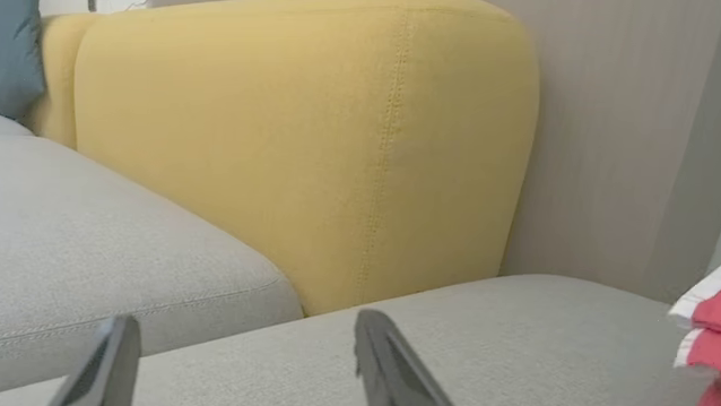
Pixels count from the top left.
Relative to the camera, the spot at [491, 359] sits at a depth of 43 cm.
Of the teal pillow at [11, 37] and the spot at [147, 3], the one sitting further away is the spot at [147, 3].
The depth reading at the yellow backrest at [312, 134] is 72 cm.
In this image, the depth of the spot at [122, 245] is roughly 62 cm.
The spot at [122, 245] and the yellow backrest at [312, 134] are 27 cm apart.
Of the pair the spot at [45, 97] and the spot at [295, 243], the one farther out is the spot at [45, 97].
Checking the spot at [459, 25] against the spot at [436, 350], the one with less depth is the spot at [436, 350].
